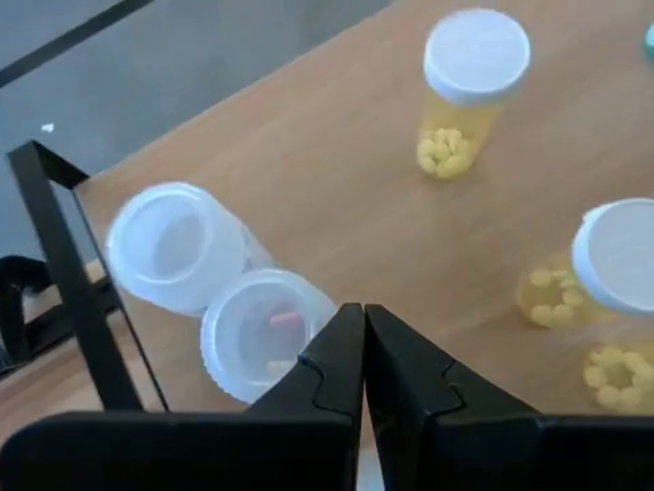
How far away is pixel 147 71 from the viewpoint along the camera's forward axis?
1.419m

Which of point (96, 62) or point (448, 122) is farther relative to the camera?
point (96, 62)

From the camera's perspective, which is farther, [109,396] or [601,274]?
[109,396]

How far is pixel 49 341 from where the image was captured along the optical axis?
12.14 inches

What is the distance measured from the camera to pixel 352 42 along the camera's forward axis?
191 mm

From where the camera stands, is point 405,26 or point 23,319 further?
point 23,319

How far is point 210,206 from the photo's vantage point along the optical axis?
4.40 inches

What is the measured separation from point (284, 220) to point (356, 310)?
0.080 metres

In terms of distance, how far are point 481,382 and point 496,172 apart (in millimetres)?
118

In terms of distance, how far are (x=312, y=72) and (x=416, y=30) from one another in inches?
1.90

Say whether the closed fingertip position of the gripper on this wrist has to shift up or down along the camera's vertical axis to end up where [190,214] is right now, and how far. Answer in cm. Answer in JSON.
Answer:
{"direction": "up", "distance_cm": 2.8}

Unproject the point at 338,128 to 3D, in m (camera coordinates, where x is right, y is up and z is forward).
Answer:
(0.005, 0.048, 0.181)

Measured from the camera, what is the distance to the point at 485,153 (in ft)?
0.558

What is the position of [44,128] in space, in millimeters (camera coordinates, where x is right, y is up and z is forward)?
(-895, 369, 1394)

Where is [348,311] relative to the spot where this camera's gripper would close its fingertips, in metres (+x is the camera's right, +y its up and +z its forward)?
(-0.006, 0.005, -0.010)

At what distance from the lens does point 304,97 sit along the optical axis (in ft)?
0.613

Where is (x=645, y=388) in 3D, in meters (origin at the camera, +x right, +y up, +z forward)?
(0.100, -0.045, 0.136)

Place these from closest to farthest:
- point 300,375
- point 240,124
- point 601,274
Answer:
point 300,375 → point 601,274 → point 240,124

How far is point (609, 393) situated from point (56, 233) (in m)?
0.187

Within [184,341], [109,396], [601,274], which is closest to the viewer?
[601,274]

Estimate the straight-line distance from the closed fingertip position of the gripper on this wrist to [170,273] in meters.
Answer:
0.052

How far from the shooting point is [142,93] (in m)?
1.398

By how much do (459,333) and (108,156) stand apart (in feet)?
4.682

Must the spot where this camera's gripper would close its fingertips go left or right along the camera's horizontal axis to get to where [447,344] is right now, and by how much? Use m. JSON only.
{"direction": "right", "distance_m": 0.031}

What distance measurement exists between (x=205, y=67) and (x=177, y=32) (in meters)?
0.182

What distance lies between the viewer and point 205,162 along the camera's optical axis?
0.604ft

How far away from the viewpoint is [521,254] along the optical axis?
0.158 metres
